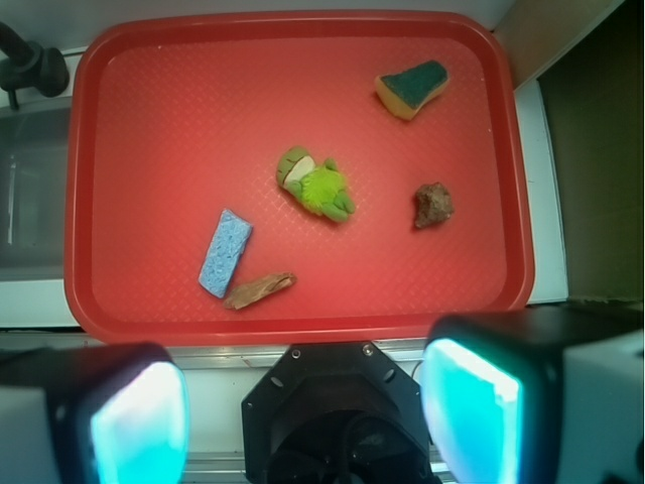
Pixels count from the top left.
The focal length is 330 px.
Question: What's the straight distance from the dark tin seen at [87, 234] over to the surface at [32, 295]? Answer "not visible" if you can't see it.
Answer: not visible

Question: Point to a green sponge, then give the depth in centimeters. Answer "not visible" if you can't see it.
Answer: [414, 88], 27.8 centimetres

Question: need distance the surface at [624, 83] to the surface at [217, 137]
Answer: 34.0 centimetres

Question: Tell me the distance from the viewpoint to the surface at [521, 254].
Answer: 28.8 centimetres

